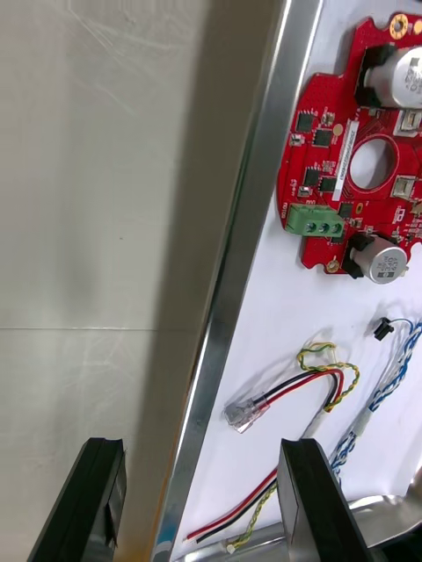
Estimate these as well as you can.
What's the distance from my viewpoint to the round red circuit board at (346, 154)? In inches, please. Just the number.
5.1

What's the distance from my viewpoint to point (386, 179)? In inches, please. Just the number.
5.5

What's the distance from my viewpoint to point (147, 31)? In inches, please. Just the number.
3.6

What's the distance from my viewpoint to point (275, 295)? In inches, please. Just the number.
6.0

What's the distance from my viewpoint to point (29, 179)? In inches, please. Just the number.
3.9

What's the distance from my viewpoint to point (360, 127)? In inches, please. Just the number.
5.0

